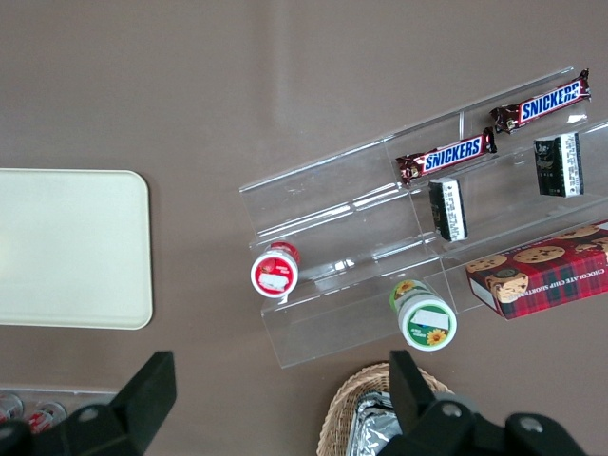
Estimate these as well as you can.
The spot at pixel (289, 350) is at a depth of 47.9 cm.
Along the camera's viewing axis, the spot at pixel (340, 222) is 56.2 cm out.
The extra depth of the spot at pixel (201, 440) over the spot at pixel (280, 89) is 8.9 cm.
